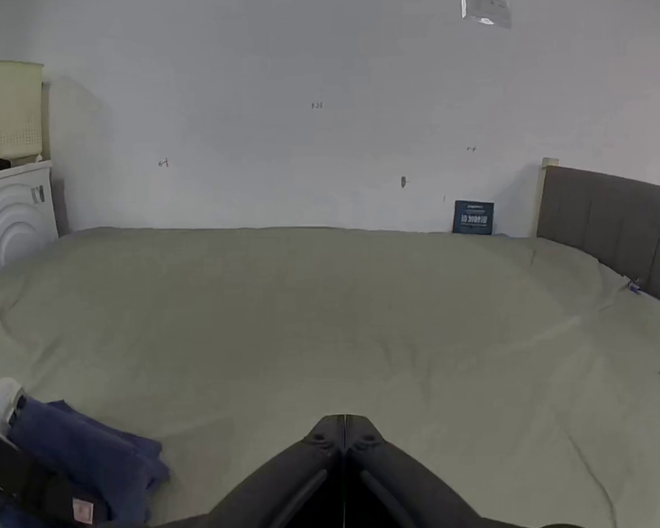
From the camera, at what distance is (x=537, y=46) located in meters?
0.99

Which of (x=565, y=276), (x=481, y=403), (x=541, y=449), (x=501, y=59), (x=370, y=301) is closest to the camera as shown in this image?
(x=541, y=449)

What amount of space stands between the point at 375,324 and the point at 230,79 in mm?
1107

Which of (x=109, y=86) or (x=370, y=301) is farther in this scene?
(x=109, y=86)

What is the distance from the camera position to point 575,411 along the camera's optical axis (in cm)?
30.4

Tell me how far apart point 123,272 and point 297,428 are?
668 millimetres

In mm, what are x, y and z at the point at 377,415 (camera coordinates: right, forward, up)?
(52, 336, -172)

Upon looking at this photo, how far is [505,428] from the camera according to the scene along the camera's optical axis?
302 millimetres

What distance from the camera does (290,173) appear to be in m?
1.22

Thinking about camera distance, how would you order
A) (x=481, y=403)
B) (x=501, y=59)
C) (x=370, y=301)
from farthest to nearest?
(x=501, y=59) → (x=370, y=301) → (x=481, y=403)

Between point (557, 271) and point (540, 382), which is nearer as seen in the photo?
point (540, 382)

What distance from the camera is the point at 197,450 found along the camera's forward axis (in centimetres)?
27.7

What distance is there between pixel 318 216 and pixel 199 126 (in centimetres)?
61.5

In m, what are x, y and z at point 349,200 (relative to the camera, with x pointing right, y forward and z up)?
(0.074, 1.246, 0.250)

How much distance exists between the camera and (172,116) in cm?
114.5

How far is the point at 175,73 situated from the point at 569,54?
1712 millimetres

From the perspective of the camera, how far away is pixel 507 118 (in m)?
1.11

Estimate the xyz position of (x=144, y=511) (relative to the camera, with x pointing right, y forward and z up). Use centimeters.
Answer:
(-16.2, 18.9, -20.5)

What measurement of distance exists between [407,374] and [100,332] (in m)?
0.51

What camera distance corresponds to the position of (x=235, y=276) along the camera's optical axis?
0.72 metres

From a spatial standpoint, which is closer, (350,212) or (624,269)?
(624,269)

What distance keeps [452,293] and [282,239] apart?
58.5 cm

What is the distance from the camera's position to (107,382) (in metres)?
0.35
